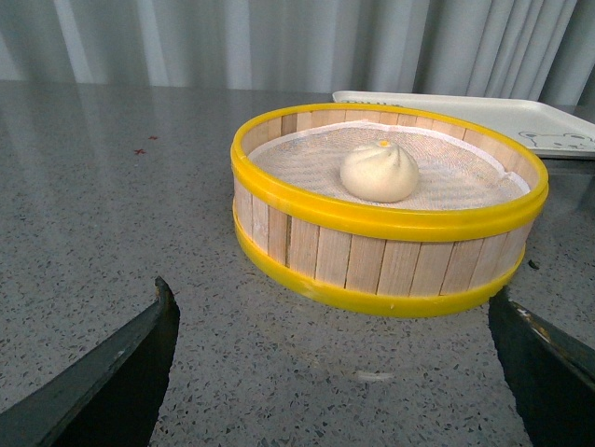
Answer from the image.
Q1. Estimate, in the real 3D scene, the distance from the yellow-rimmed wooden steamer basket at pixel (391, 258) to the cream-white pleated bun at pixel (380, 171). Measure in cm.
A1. 8.7 centimetres

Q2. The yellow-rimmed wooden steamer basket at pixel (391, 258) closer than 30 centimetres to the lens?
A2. yes

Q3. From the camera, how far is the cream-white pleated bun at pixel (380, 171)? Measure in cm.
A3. 25.7 centimetres

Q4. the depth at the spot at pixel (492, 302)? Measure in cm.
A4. 9.9 centimetres

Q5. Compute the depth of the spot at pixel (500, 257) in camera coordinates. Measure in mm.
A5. 207 millimetres

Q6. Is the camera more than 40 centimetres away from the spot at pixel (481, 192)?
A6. no

